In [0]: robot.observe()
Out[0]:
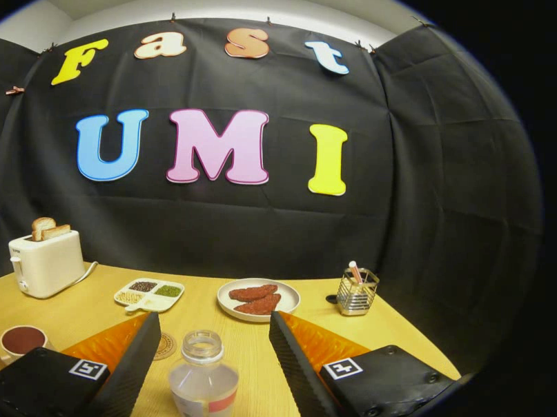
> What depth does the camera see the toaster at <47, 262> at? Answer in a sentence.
The toaster at <47, 262> appears at a camera distance of 29.6 cm.
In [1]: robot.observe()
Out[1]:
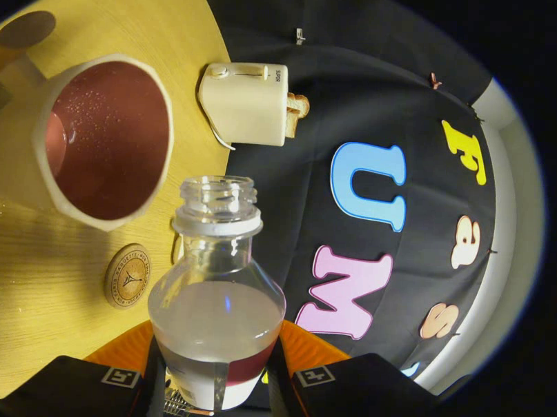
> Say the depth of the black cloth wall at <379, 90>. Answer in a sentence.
In camera coordinates, the black cloth wall at <379, 90> has a depth of 78.3 cm.
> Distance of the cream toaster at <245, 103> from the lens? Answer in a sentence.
The distance between the lens and the cream toaster at <245, 103> is 33.9 cm.
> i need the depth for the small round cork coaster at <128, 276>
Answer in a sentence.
The small round cork coaster at <128, 276> appears at a camera distance of 19.3 cm.
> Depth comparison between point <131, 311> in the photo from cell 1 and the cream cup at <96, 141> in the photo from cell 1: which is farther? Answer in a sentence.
Comparing how far point <131, 311> in the photo from cell 1 and the cream cup at <96, 141> in the photo from cell 1 are from the camera, the farther is point <131, 311> in the photo from cell 1.
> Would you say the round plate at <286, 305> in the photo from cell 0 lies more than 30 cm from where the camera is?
yes
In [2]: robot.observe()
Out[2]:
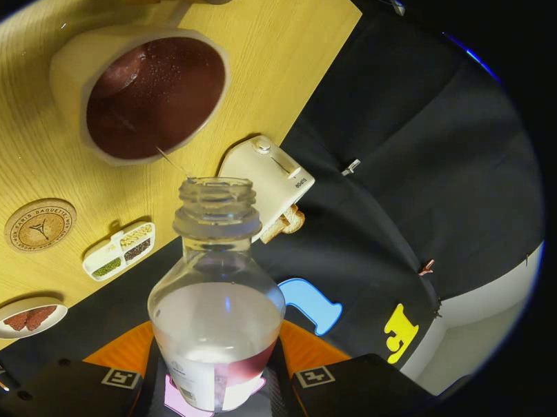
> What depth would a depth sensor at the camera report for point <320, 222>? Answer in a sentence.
Point <320, 222> sits 92.4 cm from the camera.
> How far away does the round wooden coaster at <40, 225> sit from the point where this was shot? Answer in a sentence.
The camera depth at the round wooden coaster at <40, 225> is 12.7 cm.
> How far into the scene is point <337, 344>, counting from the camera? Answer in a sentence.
The distance from the camera to point <337, 344> is 68.9 cm.
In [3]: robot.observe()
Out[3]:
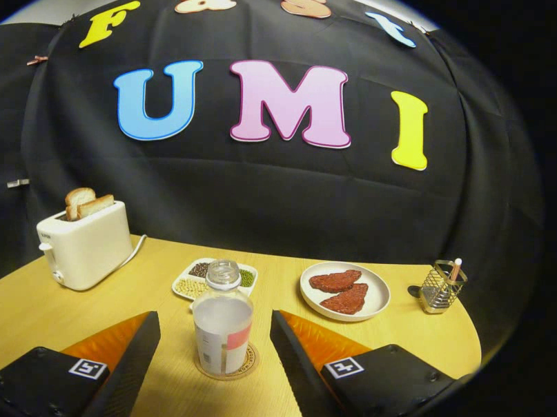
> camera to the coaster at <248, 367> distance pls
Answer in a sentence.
Measured from the camera, the coaster at <248, 367> is 21.6 cm away.
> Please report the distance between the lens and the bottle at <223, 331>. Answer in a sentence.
In camera coordinates, the bottle at <223, 331> has a depth of 15.7 cm.
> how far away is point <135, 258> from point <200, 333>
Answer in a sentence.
The straight-line distance between point <200, 333> and point <135, 258> is 42.2 cm.
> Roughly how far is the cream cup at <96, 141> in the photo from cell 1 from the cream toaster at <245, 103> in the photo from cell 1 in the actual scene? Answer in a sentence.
The distance from the cream cup at <96, 141> in the photo from cell 1 to the cream toaster at <245, 103> in the photo from cell 1 is 29.6 cm.
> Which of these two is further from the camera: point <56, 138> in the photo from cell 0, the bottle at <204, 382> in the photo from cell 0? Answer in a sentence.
Of point <56, 138> in the photo from cell 0 and the bottle at <204, 382> in the photo from cell 0, the more remote from the camera is point <56, 138> in the photo from cell 0.
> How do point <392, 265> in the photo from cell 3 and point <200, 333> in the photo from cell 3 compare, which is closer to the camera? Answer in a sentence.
From the camera's viewpoint, the closer of point <392, 265> in the photo from cell 3 and point <200, 333> in the photo from cell 3 is point <200, 333> in the photo from cell 3.
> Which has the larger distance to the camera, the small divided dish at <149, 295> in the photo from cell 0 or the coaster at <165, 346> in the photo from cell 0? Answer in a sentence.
For the small divided dish at <149, 295> in the photo from cell 0 versus the coaster at <165, 346> in the photo from cell 0, the deeper object is the small divided dish.
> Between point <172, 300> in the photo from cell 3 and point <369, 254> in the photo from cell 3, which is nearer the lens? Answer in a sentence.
Between point <369, 254> in the photo from cell 3 and point <172, 300> in the photo from cell 3, the one closer to the camera is point <172, 300> in the photo from cell 3.
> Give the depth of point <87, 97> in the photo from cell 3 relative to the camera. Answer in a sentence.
Point <87, 97> in the photo from cell 3 is at a depth of 50.9 cm.
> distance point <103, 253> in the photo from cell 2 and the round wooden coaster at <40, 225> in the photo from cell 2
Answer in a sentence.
The distance separating point <103, 253> in the photo from cell 2 and the round wooden coaster at <40, 225> in the photo from cell 2 is roughly 15.1 cm.
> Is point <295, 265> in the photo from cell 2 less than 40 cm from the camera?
no
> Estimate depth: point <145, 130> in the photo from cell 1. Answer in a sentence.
Relative to the camera, point <145, 130> in the photo from cell 1 sits at a depth of 9.4 cm.
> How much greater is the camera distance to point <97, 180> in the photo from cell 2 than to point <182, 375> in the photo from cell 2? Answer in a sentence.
The camera's distance to point <97, 180> in the photo from cell 2 is greater than its distance to point <182, 375> in the photo from cell 2 by 11.1 cm.
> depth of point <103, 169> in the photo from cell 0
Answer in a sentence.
Point <103, 169> in the photo from cell 0 is at a depth of 61.6 cm.
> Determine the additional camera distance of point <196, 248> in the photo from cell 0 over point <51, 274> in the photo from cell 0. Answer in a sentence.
The depth gap between point <51, 274> in the photo from cell 0 and the farther point <196, 248> in the photo from cell 0 is 40.6 cm.
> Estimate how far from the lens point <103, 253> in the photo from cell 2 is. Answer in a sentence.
The camera is separated from point <103, 253> in the photo from cell 2 by 26.1 cm.
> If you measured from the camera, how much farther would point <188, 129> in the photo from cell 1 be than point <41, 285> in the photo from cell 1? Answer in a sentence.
The depth of point <188, 129> in the photo from cell 1 exceeds that of point <41, 285> in the photo from cell 1 by 25.9 cm.
